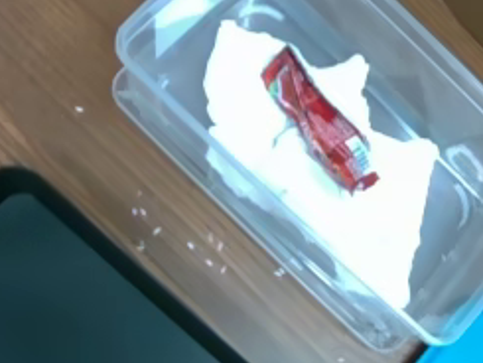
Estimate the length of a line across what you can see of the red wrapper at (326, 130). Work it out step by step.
Actual size ≈ 13.4 cm
Edge pixels: (270, 63), (371, 184)
Size in pixels = √((371 − 270)² + (184 − 63)²) = 158 px
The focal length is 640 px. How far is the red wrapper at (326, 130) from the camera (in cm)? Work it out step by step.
Distance from the camera = focal length × actual size ÷ size in pixels = 640 × 13.4 ÷ 158 = 54.3 cm
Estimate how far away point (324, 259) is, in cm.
51.5
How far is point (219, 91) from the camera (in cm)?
53.2
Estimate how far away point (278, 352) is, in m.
0.517
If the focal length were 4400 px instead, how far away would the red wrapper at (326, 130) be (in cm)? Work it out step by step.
Distance from the camera = focal length × actual size ÷ size in pixels = 4400 × 13.4 ÷ 158 = 373.2 cm
